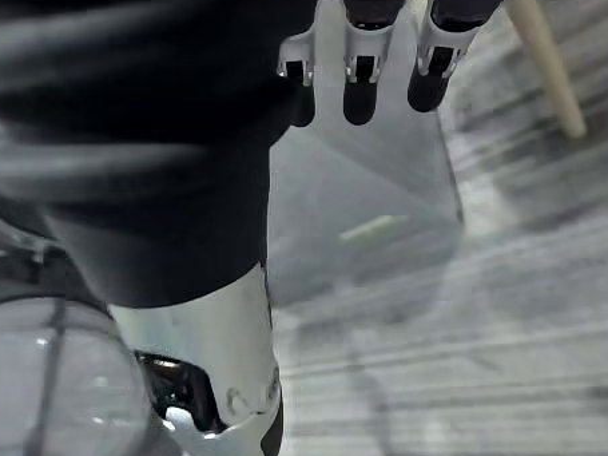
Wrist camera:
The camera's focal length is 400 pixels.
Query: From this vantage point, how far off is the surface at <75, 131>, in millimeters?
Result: 47 millimeters
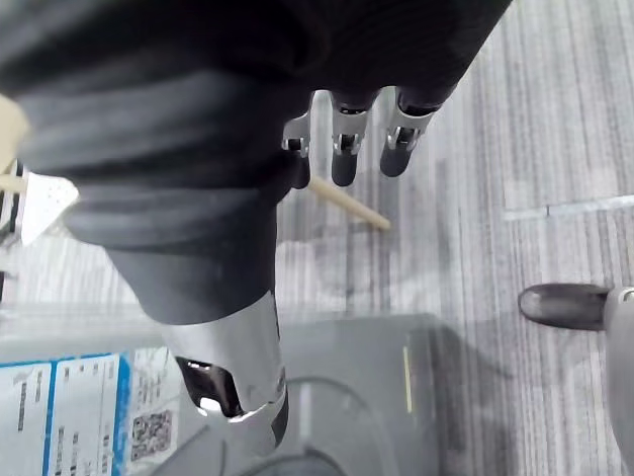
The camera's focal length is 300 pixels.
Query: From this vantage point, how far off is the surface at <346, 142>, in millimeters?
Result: 161 millimeters
